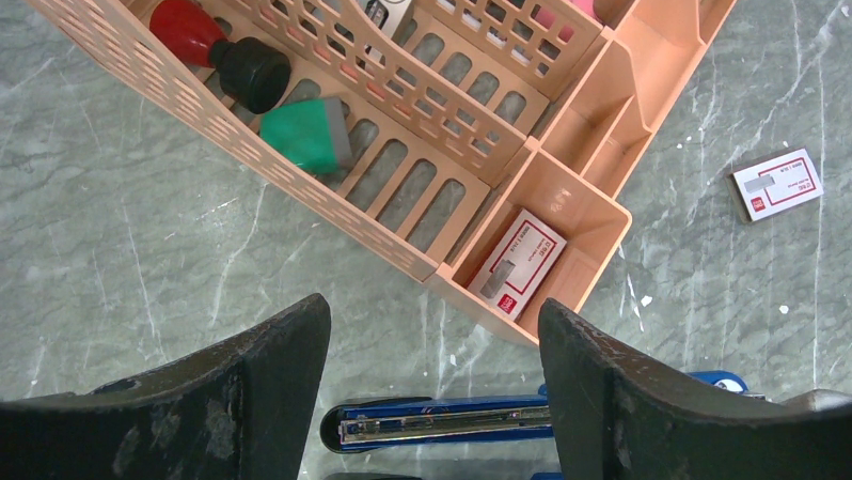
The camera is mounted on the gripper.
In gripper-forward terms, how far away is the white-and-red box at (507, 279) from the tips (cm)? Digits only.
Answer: 9.3
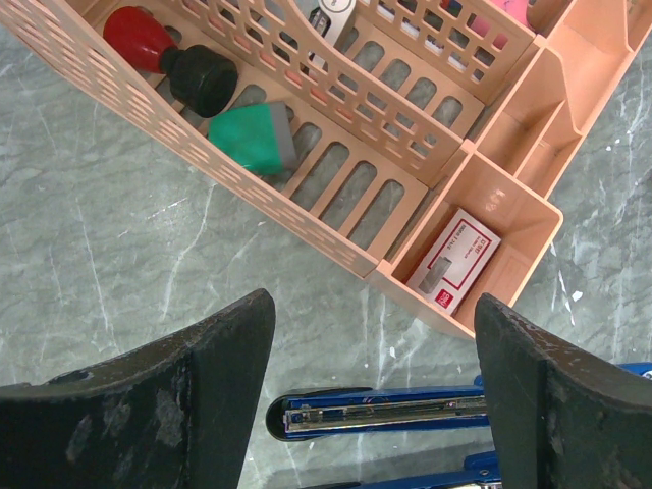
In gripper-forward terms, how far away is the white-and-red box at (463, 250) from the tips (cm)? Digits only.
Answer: 10.9
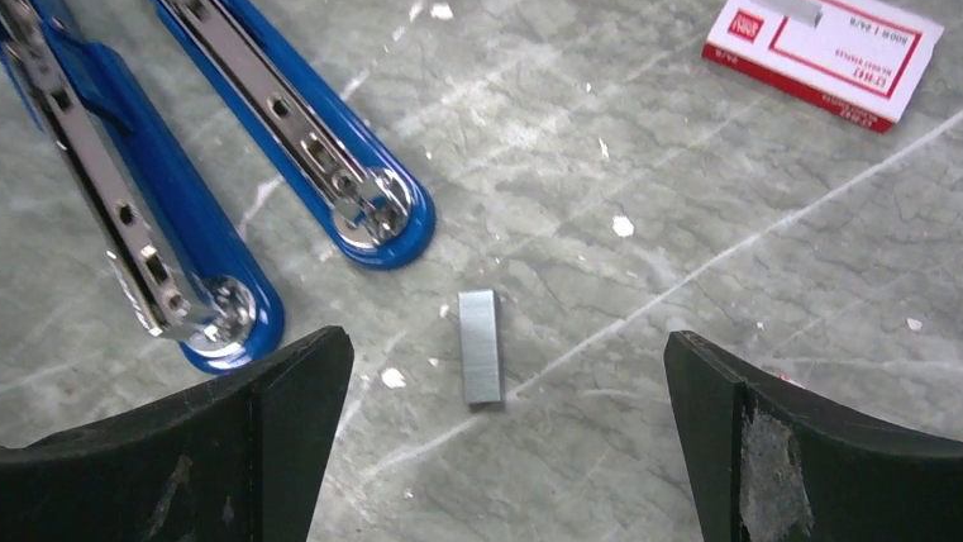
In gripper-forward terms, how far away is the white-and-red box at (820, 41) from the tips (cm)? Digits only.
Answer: 9.9
